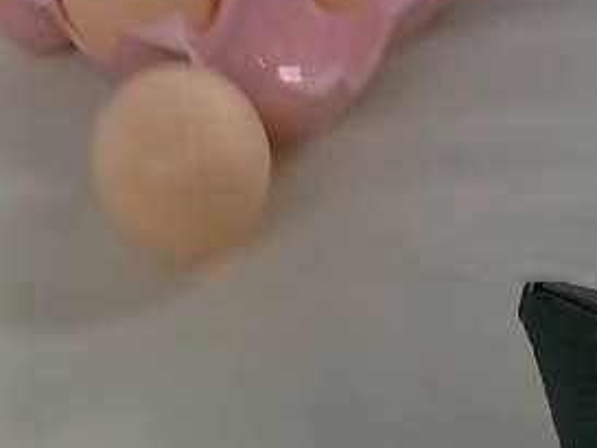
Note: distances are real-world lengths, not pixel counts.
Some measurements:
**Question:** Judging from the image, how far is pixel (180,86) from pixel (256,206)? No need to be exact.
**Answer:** The estimated distance from pixel (256,206) to pixel (180,86) is 3 centimetres.

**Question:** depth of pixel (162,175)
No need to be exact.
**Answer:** The z-distance from the camera to pixel (162,175) is 17 centimetres.

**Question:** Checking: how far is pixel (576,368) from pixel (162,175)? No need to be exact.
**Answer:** A string stretched from pixel (576,368) to pixel (162,175) would measure 10 centimetres.

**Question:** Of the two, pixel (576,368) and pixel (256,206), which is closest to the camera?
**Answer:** Weighing pixel (576,368) against pixel (256,206) for camera distance, the nearer is pixel (576,368).

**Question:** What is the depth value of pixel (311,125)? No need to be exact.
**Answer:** The camera's distance to pixel (311,125) comes out to 22 centimetres.

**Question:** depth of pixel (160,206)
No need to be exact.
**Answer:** The camera is separated from pixel (160,206) by 18 centimetres.

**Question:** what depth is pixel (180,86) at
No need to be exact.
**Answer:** Pixel (180,86) sits 18 centimetres from the camera.

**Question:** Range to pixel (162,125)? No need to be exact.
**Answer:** The camera depth at pixel (162,125) is 17 centimetres.

